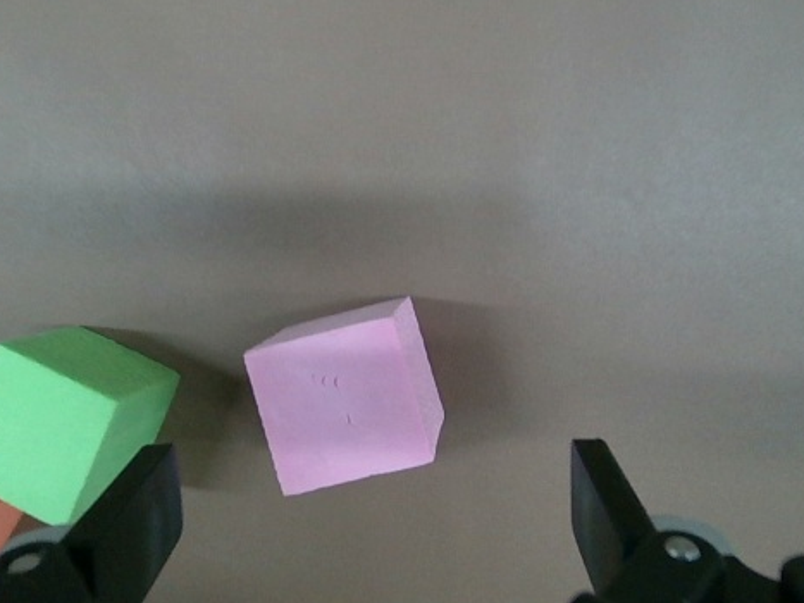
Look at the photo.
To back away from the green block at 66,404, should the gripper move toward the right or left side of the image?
right
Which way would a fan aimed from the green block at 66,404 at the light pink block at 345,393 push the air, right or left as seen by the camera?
right
